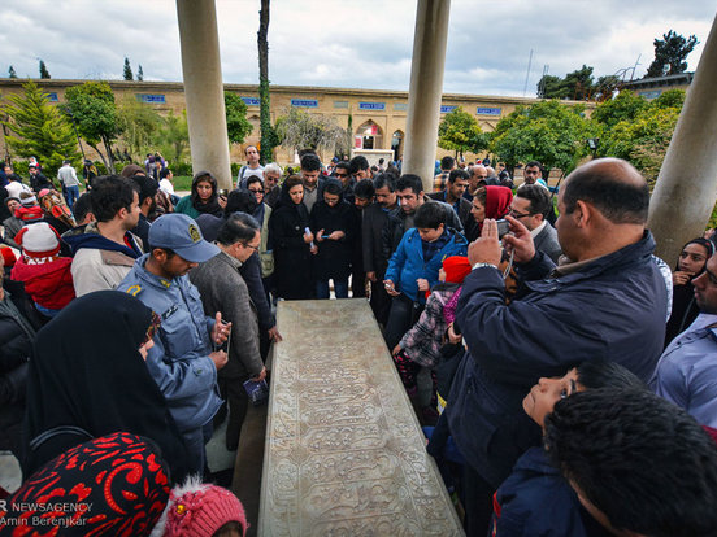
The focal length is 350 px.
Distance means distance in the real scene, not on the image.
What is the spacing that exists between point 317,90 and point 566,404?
32.3 meters

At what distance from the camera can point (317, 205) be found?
4312 mm

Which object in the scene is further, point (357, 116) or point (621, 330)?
point (357, 116)

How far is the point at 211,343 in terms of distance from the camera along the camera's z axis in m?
2.29

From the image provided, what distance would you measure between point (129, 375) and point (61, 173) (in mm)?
14967

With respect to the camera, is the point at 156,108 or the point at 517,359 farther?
the point at 156,108

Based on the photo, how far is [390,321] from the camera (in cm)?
358

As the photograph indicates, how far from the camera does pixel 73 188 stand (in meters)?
12.8

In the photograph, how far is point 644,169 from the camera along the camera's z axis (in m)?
8.30

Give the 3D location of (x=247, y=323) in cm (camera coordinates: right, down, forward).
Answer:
(-80, 40, 251)

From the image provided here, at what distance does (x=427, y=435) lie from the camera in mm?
2583

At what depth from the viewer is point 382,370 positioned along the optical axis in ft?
9.90

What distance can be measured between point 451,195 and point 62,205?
4621 mm

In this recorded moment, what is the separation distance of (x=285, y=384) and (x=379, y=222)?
212 cm

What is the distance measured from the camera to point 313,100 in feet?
97.0

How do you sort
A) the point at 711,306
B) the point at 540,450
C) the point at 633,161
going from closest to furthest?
the point at 540,450 < the point at 711,306 < the point at 633,161

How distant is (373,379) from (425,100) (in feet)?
16.9

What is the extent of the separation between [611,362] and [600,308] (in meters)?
0.19

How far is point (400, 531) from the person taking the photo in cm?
179

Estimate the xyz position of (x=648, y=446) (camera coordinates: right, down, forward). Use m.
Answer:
(0.57, 0.35, 0.71)

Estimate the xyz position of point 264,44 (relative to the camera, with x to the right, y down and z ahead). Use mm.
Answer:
(-3287, -7781, 12093)

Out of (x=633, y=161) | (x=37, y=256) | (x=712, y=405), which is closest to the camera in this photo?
(x=712, y=405)
